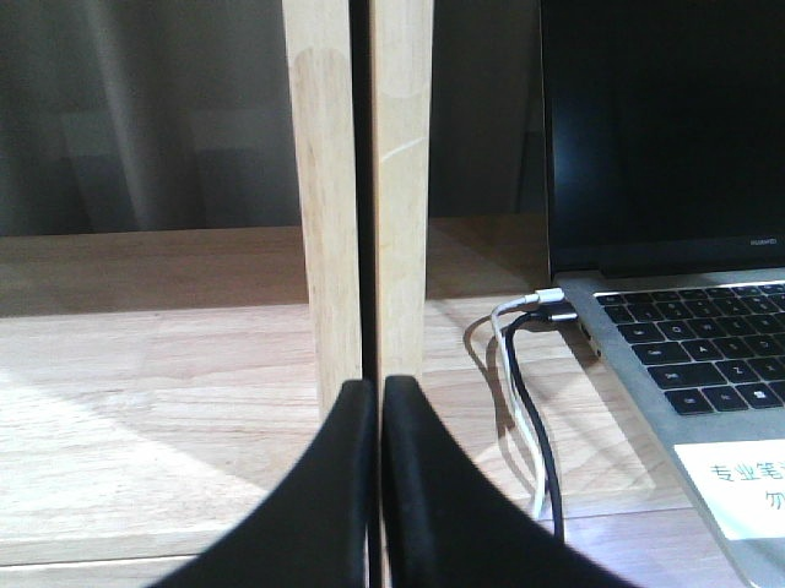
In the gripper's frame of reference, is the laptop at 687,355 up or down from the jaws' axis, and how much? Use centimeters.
It's 10.2 centimeters down.
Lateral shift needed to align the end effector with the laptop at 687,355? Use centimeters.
17.9 centimeters to the right, approximately.
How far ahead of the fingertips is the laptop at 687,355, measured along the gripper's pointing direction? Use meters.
Still 0.200 meters.
